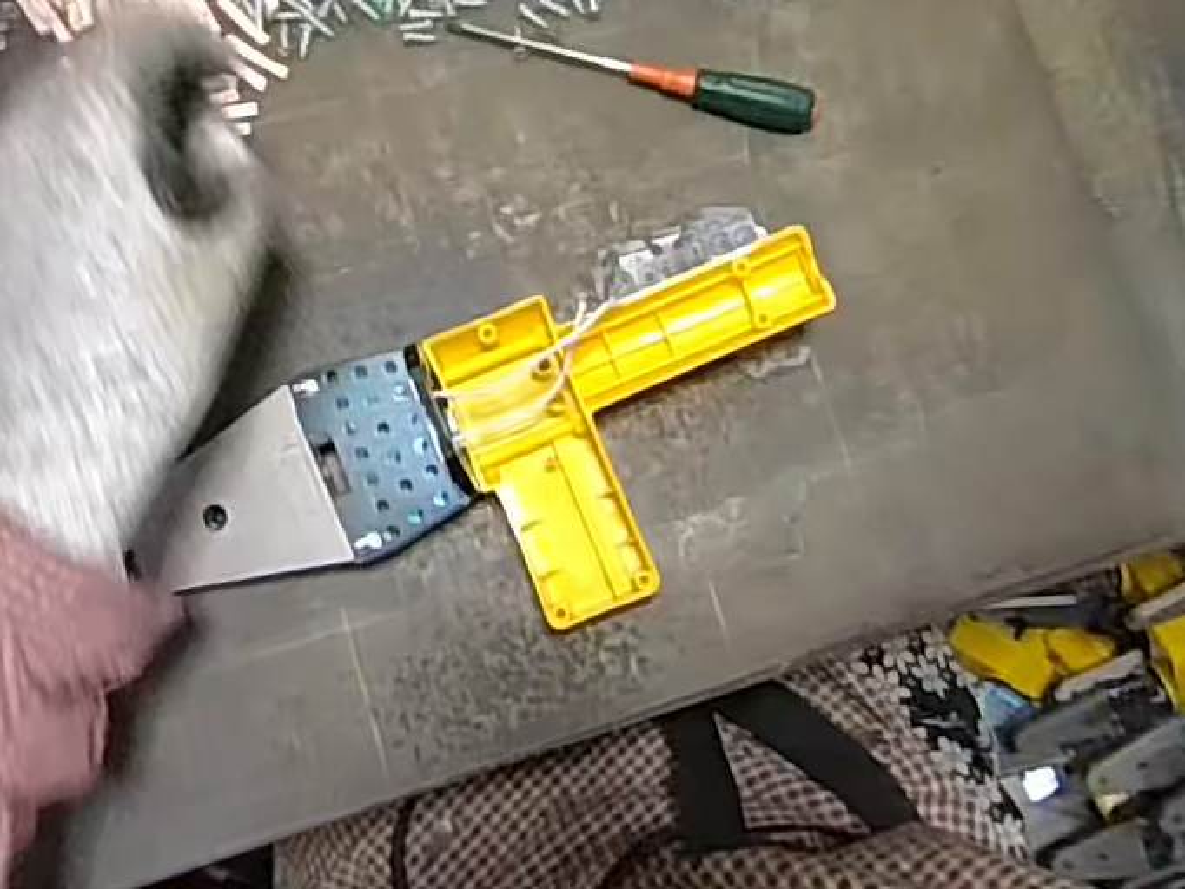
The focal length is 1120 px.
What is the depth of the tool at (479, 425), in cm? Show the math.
Opposite edges: (133, 549), (834, 309)
Physical size parallel to the image plane ≈ 27.1 cm
Apparent size = √((834 - 133)² + (549 - 309)²) = 741 px
Distance = focal length · physical size / apparent size = 1120 · 27.1 / 741 = 41.0 cm
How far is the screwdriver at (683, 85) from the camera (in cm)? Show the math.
Opposite edges: (451, 31), (815, 104)
Physical size parallel to the image plane ≈ 14.7 cm
Apparent size = √((815 - 451)² + (104 - 31)²) = 371 px
Distance = focal length · physical size / apparent size = 1120 · 14.7 / 371 = 44.4 cm
